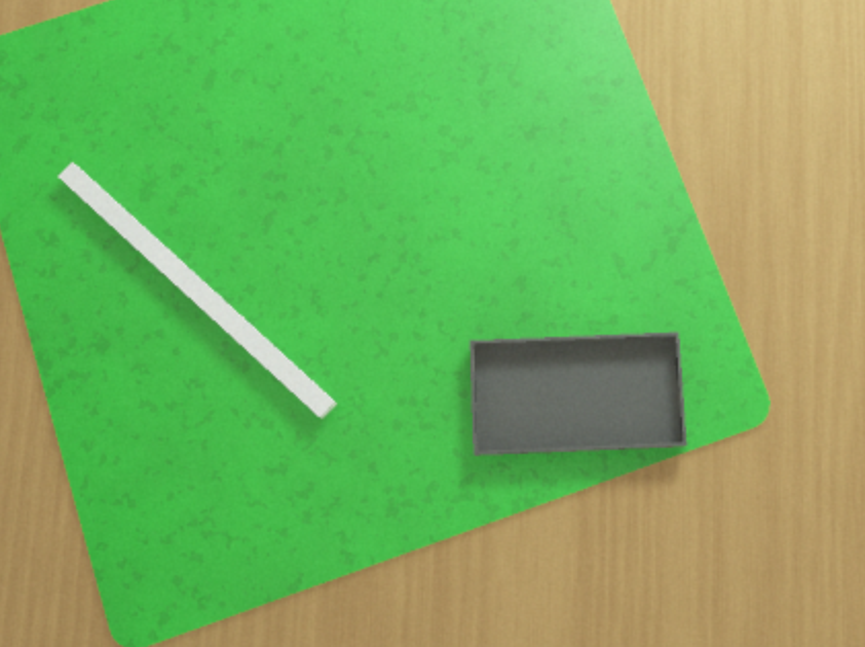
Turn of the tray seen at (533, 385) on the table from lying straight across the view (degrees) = 1
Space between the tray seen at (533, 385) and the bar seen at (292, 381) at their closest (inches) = 2.7
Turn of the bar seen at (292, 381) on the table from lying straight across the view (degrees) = 43
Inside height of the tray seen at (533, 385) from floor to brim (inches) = 0.3
